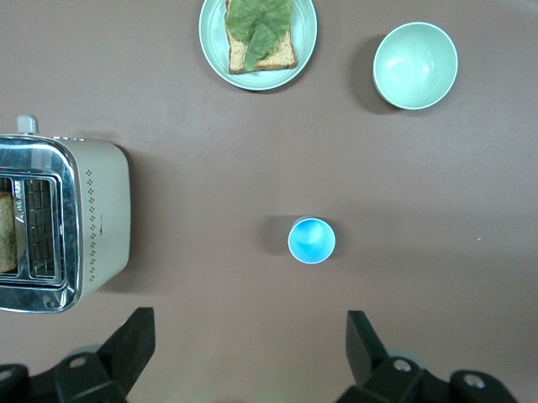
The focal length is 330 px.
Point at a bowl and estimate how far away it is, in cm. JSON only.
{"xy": [415, 60], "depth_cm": 55.9}
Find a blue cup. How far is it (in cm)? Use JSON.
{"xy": [311, 239], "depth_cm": 60.2}
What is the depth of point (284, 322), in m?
0.647
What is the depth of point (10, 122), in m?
0.598
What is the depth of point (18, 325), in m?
0.656
